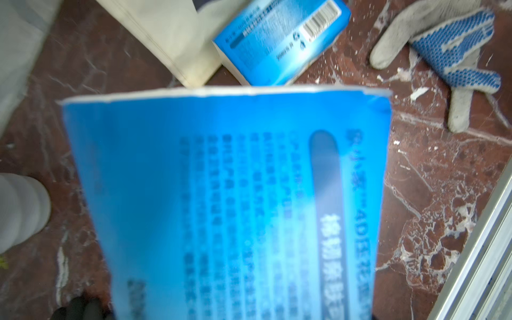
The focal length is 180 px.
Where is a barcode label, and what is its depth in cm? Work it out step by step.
Location: (328, 14)
Opposite edges: (313, 13), (327, 27)
Apparent size = √((327 − 313)² + (27 − 13)²) = 20 px
Real size ≈ 2.0 cm
Distance from the camera = focal length × real size / apparent size = 180 × 2.0 / 20 = 18.0 cm
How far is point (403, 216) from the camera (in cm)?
26.1
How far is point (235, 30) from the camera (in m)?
0.200
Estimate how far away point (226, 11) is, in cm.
22.1
